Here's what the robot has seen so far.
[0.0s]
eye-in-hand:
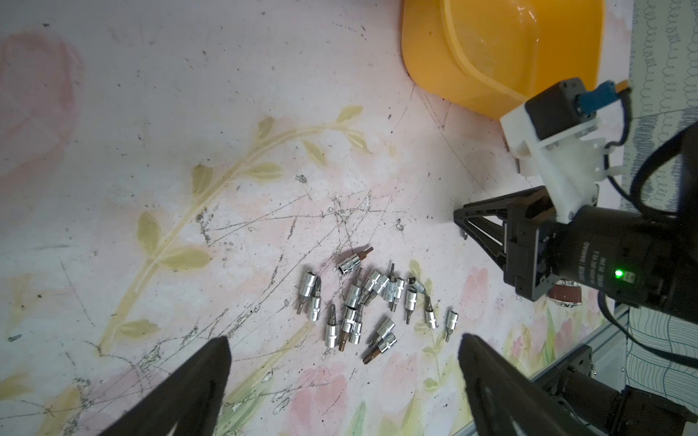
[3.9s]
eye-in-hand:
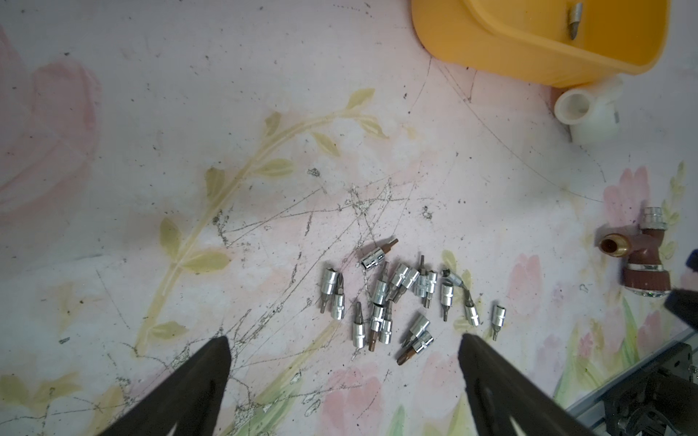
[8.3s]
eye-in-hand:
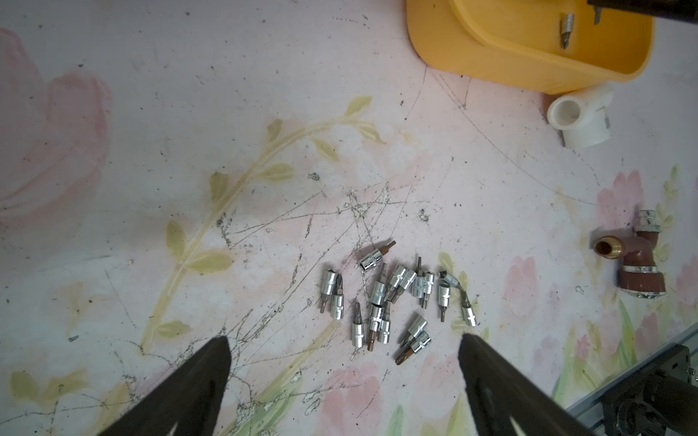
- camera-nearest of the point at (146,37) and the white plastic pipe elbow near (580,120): the point at (146,37)
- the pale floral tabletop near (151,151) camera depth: 17 centimeters
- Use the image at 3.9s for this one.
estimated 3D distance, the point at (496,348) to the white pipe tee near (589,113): 24 centimeters
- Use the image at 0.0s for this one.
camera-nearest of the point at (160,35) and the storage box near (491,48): the point at (160,35)
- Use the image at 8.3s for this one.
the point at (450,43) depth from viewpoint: 19 centimeters
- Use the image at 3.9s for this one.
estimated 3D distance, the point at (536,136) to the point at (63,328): 42 centimeters
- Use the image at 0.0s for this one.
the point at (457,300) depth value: 30 centimeters
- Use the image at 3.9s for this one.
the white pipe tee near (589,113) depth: 24 centimeters
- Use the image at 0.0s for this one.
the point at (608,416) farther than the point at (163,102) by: 19 centimeters
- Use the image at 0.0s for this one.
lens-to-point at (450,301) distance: 29 centimeters
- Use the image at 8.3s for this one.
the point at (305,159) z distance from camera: 20 centimeters
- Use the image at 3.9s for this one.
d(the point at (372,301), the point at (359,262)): 3 centimeters
